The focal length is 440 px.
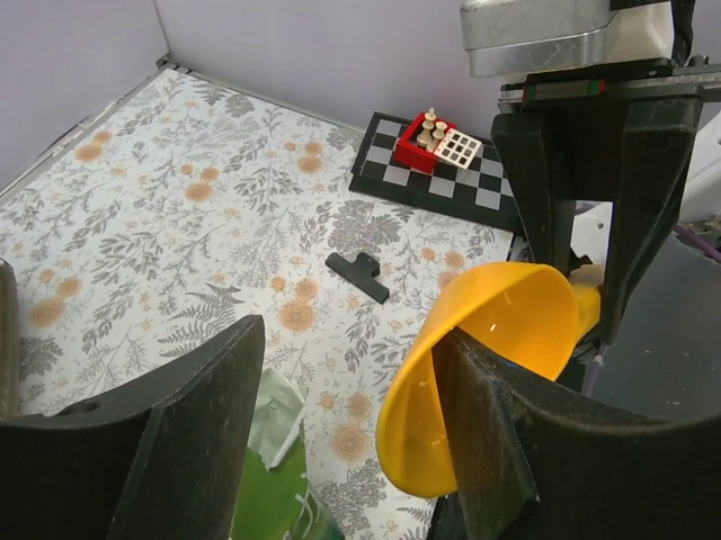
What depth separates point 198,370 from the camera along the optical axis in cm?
9.4

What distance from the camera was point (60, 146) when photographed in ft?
2.335

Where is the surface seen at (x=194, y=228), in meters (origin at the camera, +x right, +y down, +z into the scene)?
(-0.228, -0.066, 0.640)

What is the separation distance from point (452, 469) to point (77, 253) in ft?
2.054

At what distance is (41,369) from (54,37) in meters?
0.501

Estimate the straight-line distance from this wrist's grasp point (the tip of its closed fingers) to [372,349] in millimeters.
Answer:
419

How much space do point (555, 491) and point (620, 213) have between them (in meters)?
0.163

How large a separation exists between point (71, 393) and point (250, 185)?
0.376 metres

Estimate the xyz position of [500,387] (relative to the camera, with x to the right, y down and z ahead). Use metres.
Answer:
(0.029, 0.022, 0.085)

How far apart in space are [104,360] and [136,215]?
0.227 m

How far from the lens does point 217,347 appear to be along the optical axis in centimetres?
11.1

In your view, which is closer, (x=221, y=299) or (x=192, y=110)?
(x=221, y=299)

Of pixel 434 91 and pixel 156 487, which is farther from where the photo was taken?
pixel 434 91

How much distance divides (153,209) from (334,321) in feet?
1.060

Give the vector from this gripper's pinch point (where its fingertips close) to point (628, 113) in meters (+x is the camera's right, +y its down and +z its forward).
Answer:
(0.103, -0.078, 0.012)

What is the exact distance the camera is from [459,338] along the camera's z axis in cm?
12.0

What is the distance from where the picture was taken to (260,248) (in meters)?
0.632

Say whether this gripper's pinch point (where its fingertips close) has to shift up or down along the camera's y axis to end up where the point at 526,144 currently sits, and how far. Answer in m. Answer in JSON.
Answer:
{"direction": "up", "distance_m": 0.072}

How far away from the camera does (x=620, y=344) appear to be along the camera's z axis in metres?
0.594

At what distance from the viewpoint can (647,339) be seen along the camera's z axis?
0.602 m

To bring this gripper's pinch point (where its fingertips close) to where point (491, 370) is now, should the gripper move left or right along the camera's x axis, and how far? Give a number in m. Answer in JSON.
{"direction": "right", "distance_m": 0.032}

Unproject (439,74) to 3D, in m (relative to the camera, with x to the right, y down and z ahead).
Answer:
(0.139, -0.315, 0.693)

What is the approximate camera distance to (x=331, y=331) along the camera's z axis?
22.44 inches

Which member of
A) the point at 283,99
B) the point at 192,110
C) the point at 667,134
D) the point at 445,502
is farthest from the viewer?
the point at 283,99

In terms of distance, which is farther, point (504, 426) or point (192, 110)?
point (192, 110)

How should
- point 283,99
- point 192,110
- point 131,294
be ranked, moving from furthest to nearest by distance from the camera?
point 283,99 > point 192,110 > point 131,294

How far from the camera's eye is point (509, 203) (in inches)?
26.29
